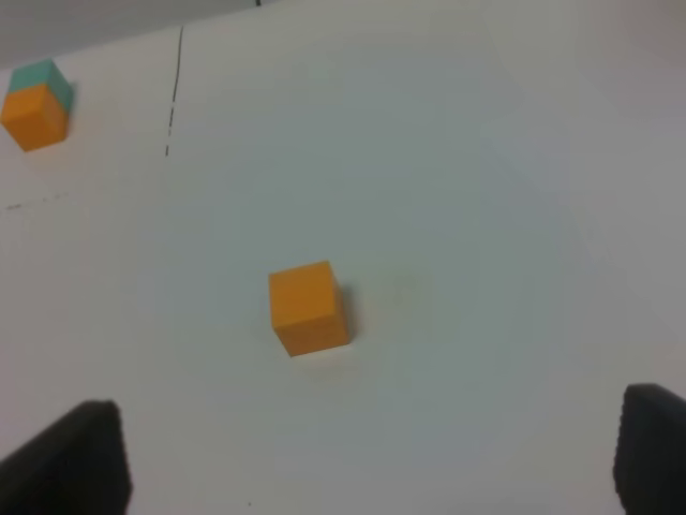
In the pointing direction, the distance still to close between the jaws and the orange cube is 24.4 centimetres.
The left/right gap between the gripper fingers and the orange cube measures 2.2 centimetres left.
